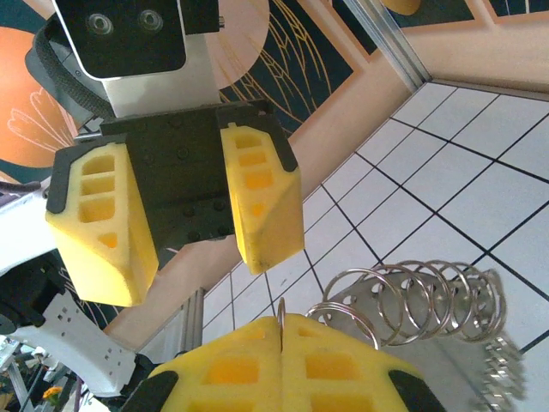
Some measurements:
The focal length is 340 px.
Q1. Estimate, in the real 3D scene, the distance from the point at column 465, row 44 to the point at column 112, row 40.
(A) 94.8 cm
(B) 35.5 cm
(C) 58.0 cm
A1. C

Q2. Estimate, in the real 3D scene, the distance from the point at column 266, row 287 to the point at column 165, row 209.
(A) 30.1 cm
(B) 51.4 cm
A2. B

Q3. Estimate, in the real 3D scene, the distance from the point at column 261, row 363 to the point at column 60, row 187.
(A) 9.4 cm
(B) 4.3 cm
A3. A

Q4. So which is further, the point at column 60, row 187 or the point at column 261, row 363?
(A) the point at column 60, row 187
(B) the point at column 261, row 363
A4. A

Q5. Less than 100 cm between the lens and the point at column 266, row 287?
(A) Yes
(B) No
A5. A

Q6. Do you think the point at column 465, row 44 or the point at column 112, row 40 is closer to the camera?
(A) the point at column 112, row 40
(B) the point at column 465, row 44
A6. A

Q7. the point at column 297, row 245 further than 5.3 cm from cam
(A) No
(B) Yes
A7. B

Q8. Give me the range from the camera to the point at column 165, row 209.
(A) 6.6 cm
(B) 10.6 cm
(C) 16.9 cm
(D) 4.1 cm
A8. C

